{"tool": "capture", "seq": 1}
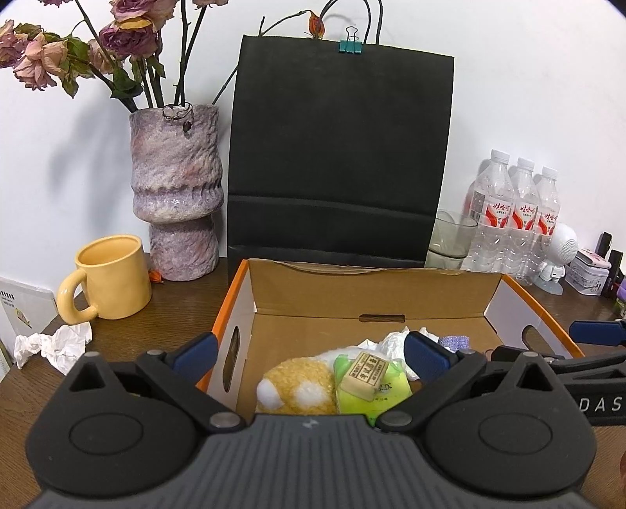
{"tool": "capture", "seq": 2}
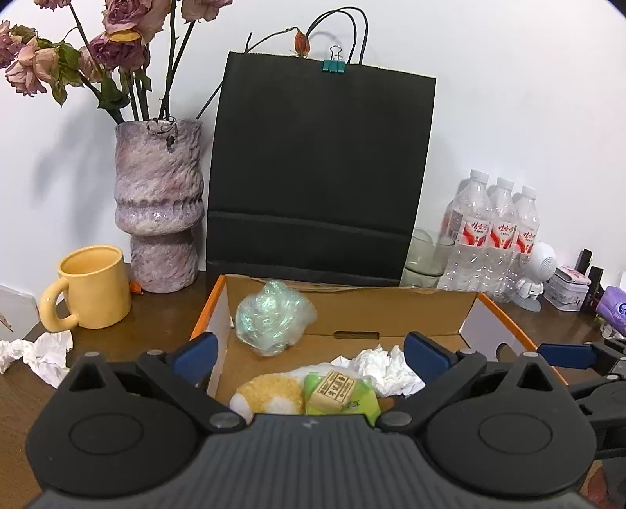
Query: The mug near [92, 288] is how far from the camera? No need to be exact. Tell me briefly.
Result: The depth of the mug near [92, 288] is 27 cm.
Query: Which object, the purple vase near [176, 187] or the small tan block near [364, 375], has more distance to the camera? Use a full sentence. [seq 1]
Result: When the purple vase near [176, 187] and the small tan block near [364, 375] are compared by camera distance, the farther is the purple vase.
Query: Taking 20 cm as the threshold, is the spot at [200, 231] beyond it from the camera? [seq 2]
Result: yep
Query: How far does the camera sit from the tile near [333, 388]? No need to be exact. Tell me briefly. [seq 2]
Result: The camera depth at the tile near [333, 388] is 17 cm.
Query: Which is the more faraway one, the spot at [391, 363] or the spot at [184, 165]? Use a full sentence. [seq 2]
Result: Comparing the spot at [184, 165] and the spot at [391, 363], the more distant object is the spot at [184, 165].
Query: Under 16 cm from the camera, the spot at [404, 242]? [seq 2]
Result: nope
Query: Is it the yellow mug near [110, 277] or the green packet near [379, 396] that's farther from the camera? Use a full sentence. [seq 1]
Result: Measured from the camera, the farther of the yellow mug near [110, 277] and the green packet near [379, 396] is the yellow mug.
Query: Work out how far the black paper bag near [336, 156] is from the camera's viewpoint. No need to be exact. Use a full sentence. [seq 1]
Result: The camera depth at the black paper bag near [336, 156] is 32 cm.
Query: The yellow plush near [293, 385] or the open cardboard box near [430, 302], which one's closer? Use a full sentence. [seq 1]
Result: Depth-wise, of the open cardboard box near [430, 302] and the yellow plush near [293, 385], the nearer is the yellow plush.
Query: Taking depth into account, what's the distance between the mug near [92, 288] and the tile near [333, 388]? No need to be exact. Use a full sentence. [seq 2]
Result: The mug near [92, 288] and the tile near [333, 388] are 29 cm apart.
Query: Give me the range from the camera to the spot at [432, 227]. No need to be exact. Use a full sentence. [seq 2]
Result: The distance between the camera and the spot at [432, 227] comes out to 48 cm.
